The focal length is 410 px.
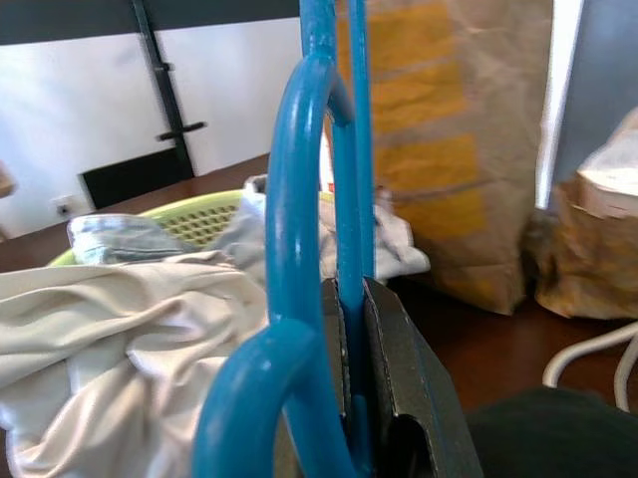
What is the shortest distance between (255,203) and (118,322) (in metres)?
0.242

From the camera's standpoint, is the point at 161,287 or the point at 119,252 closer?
the point at 161,287

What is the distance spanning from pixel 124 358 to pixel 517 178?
0.326m

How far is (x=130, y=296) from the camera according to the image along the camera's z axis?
223 millimetres

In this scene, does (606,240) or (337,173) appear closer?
(337,173)

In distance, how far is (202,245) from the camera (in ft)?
1.612

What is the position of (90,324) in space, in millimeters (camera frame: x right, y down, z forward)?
(-116, 47, 203)

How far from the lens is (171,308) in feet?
0.721

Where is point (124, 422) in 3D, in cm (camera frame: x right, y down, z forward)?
(-8.9, 8.7, 18.3)

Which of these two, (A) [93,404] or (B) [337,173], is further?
(A) [93,404]

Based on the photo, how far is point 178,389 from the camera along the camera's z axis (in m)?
0.193

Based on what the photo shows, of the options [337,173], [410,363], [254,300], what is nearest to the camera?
[410,363]

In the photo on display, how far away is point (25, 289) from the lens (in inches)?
8.23

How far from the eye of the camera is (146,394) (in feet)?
0.636

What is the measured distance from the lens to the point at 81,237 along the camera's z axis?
14.77 inches

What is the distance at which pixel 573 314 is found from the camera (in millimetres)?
347

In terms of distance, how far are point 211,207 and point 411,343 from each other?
0.448m

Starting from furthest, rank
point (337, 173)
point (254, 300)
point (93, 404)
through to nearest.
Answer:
point (254, 300), point (93, 404), point (337, 173)

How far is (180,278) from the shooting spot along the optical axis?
0.802 feet

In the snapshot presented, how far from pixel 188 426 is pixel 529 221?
0.335 meters

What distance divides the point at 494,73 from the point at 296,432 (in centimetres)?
33.8

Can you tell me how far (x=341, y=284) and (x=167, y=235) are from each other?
0.375 meters

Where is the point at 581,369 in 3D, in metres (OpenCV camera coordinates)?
(0.197, 0.103, 0.299)
